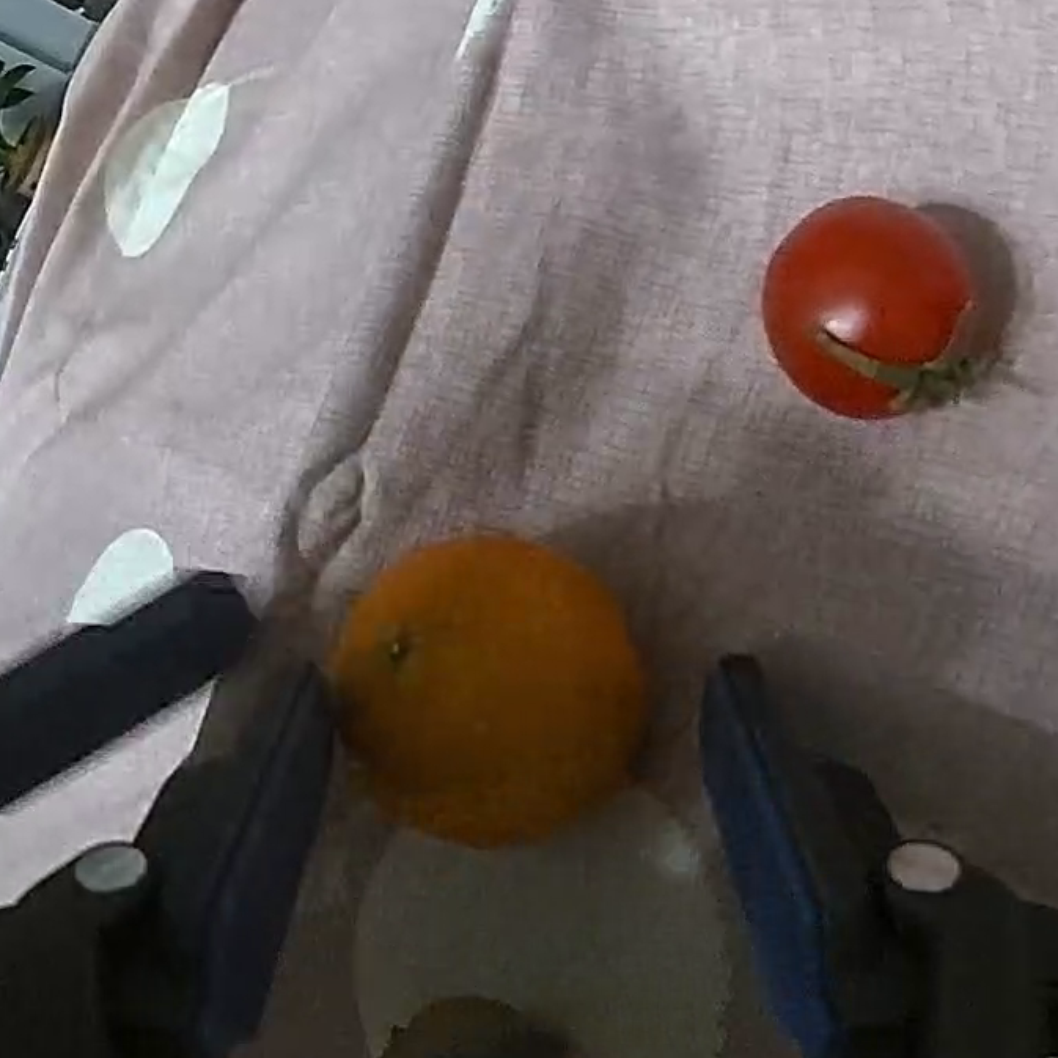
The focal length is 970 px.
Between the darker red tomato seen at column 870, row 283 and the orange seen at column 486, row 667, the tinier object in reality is the darker red tomato.
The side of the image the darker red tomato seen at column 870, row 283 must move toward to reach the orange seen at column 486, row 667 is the left.
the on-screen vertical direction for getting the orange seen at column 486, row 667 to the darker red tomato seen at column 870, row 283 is up
